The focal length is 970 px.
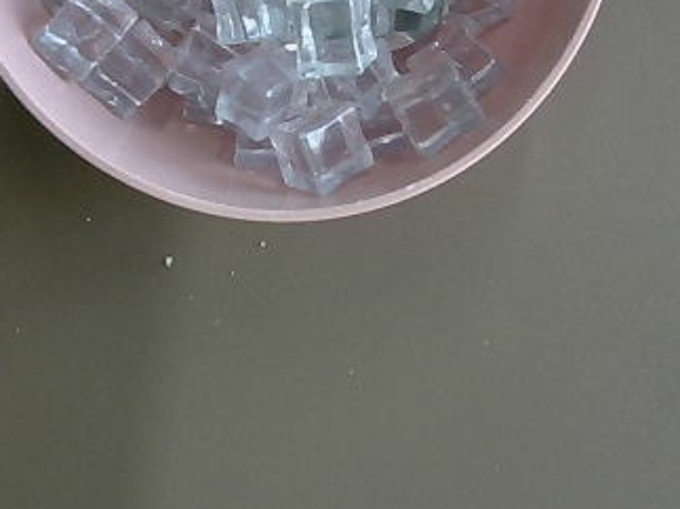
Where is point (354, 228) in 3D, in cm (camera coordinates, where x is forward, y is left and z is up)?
(38.0, -0.6, 1.0)

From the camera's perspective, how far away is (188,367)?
38.6cm

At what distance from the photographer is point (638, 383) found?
38.9 cm

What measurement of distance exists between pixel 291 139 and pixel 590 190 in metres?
0.138

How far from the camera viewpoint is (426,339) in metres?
0.386

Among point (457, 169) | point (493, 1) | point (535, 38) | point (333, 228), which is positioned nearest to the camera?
point (457, 169)

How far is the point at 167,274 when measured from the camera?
381mm

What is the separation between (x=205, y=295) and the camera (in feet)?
1.256

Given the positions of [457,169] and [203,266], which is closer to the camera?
[457,169]

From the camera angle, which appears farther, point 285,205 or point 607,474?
point 607,474

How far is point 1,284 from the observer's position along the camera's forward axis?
1.250ft

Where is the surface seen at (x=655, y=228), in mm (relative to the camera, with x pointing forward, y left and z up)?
(381, -124, 10)

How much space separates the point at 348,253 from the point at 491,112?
0.345 ft

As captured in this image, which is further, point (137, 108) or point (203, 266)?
point (203, 266)

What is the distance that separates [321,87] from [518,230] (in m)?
0.119

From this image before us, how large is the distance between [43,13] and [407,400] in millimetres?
199

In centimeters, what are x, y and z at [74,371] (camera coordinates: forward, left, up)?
(38.6, 10.3, -4.5)

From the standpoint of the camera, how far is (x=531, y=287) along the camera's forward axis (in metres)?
0.384

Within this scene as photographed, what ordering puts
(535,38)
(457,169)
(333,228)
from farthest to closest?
(333,228)
(535,38)
(457,169)

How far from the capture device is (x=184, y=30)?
312 mm

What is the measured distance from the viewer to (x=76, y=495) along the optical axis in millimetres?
392

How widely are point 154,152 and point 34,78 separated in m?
0.044

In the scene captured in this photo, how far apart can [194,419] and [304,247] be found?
0.080 meters
